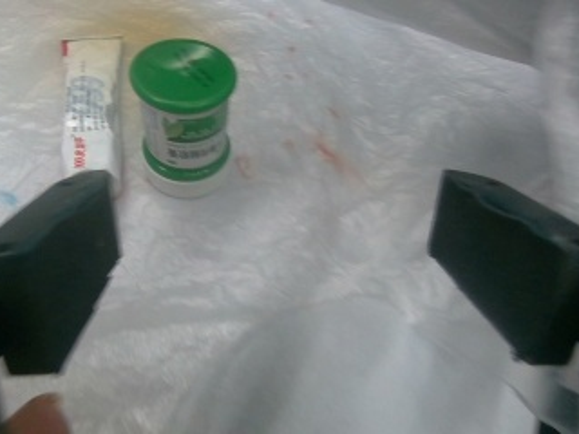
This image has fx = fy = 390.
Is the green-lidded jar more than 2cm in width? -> yes
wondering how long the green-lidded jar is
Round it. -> 6cm
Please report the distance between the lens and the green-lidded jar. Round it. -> 15cm
